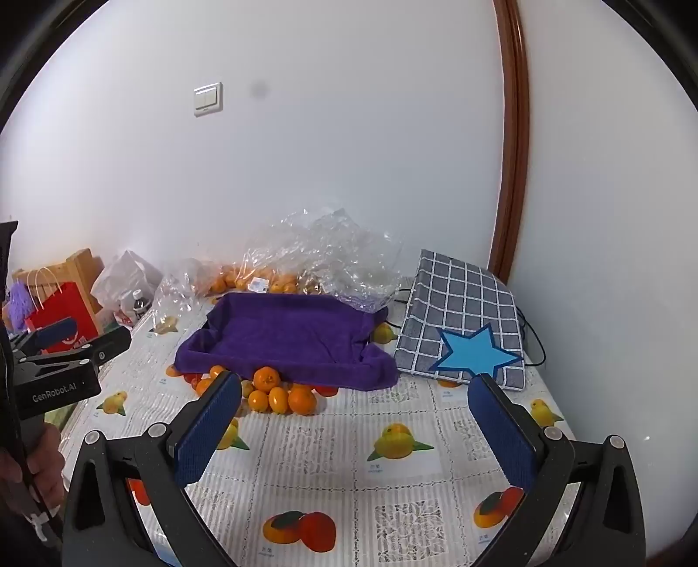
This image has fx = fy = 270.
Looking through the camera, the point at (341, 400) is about 39 centimetres away.
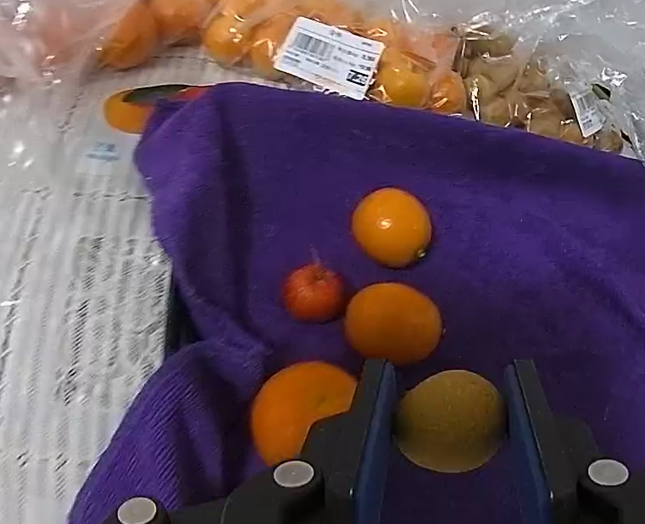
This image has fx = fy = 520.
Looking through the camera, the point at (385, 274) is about 23 centimetres away.
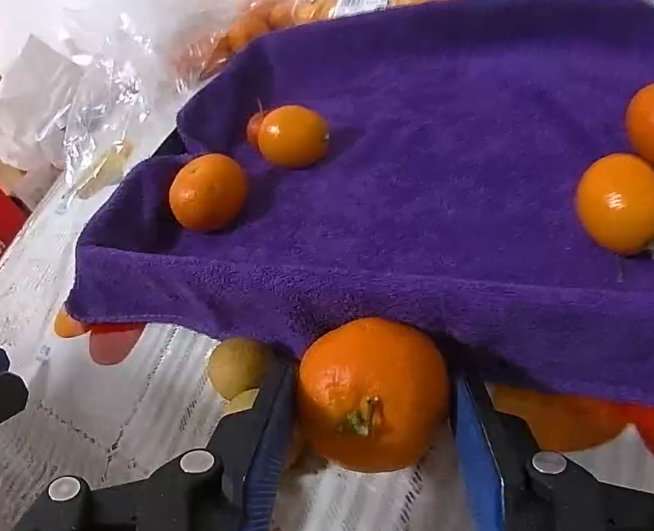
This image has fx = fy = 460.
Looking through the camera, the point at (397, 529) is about 11 centimetres away.
